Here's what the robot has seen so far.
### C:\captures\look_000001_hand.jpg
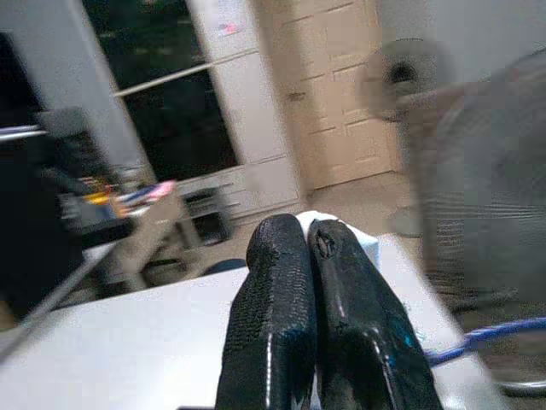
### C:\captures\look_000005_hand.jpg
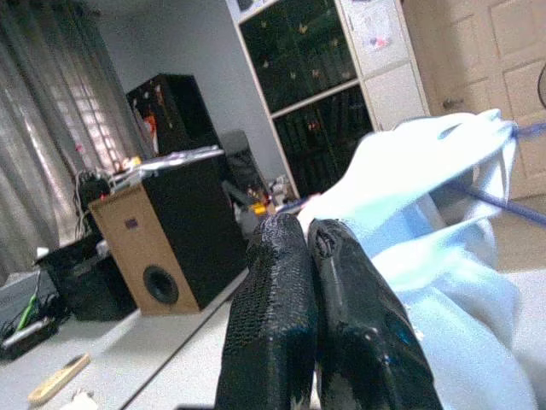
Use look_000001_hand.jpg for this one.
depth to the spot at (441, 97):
28.6 inches
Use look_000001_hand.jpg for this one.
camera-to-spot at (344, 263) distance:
2.7 inches
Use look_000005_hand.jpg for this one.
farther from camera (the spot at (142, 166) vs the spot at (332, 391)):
the spot at (142, 166)
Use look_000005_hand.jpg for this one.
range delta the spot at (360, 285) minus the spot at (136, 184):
-32.8 inches
